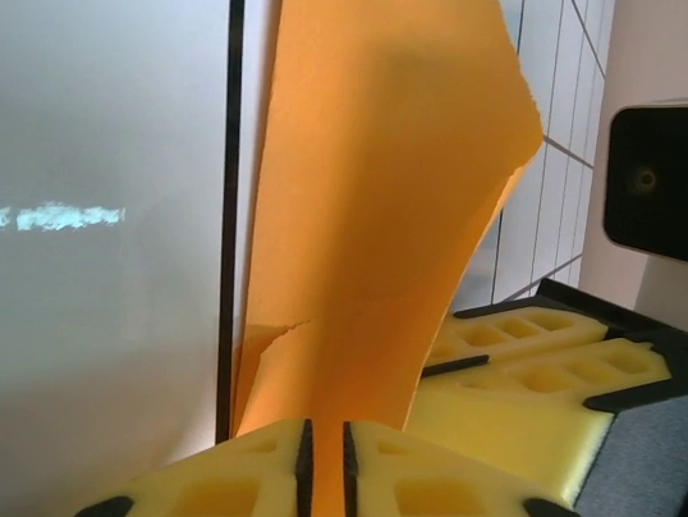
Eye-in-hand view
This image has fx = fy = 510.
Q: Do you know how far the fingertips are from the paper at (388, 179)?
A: 60 mm.
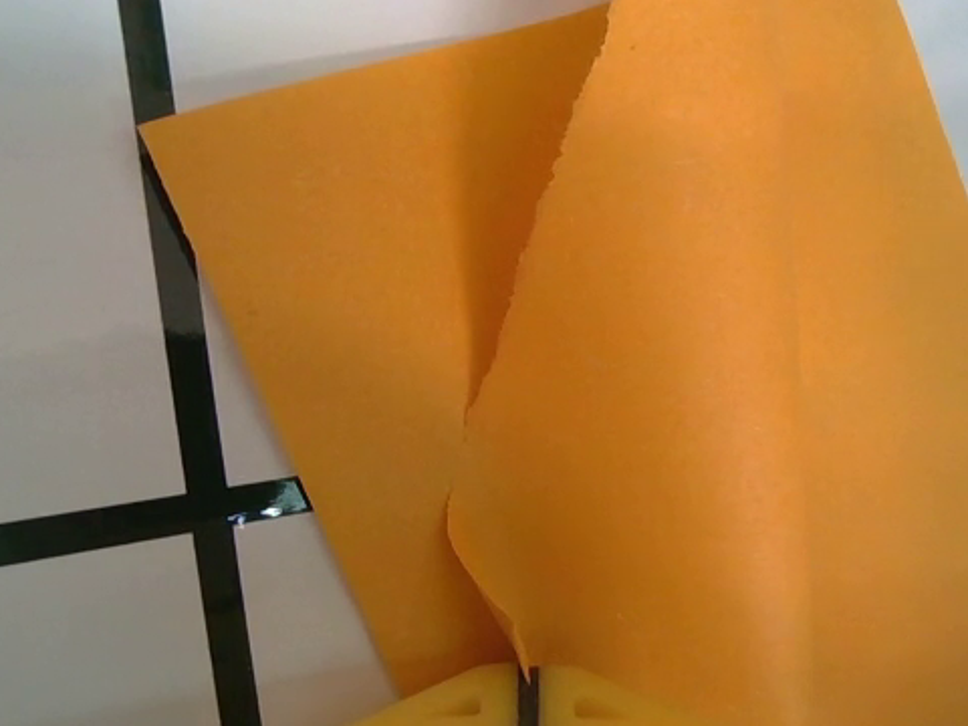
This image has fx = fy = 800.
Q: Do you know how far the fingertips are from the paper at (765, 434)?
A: 42 mm.
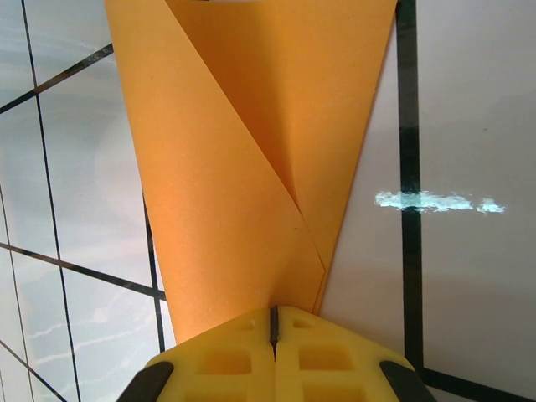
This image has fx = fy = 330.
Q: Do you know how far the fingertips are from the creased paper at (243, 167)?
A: 45 mm.
